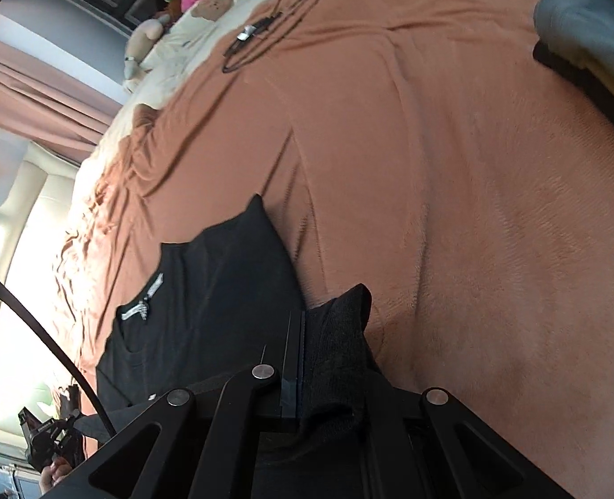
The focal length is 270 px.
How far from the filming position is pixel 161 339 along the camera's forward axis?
284 millimetres

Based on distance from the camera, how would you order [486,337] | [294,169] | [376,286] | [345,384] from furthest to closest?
[294,169] > [376,286] > [486,337] > [345,384]

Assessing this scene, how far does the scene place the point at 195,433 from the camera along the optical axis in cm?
6.0

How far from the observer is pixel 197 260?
278 millimetres

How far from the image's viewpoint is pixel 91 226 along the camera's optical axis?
0.646m

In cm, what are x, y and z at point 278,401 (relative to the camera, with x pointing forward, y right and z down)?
(7.1, -0.8, 4.3)

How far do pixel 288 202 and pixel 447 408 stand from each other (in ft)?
0.652

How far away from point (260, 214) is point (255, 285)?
0.060 meters

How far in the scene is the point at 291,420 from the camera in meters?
0.066

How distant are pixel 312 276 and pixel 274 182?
3.89 inches

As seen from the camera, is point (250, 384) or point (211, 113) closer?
point (250, 384)

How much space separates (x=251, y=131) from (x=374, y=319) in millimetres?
241

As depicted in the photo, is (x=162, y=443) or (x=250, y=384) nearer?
(x=162, y=443)

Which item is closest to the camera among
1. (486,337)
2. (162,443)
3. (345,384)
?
(162,443)

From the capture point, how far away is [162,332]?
0.287 meters

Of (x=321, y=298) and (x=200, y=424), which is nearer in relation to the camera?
(x=200, y=424)

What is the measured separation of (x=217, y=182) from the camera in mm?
309

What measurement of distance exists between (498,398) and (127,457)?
0.536ft

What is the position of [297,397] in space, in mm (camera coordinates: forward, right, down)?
(72, -3, 42)

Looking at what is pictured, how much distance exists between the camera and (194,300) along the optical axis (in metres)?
0.266

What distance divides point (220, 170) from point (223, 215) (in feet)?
0.214

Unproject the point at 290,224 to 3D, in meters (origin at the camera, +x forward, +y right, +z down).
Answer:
(0.227, -0.013, -0.020)

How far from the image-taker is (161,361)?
0.893ft
